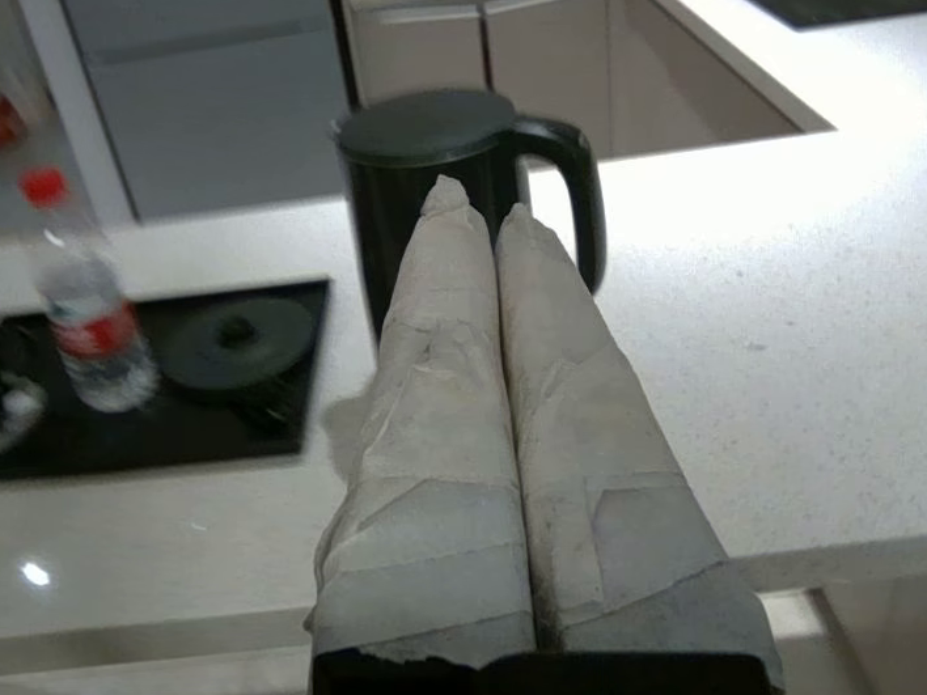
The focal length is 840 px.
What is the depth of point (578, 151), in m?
0.54
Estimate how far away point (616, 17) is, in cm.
203.4
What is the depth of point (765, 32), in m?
1.33
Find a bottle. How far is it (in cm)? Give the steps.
Location: (97, 339)
Endpoints: (45, 304), (115, 275)
Apparent size = sqrt((115 - 45)^2 + (304 - 275)^2) = 76 px
True size: about 5.8 cm
Depth = focal length * true size / apparent size = 840 * 5.8 / 76 = 64.1 cm
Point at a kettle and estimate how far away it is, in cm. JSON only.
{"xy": [418, 136], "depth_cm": 55.9}
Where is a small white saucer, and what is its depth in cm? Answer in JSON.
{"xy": [28, 398], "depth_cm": 72.6}
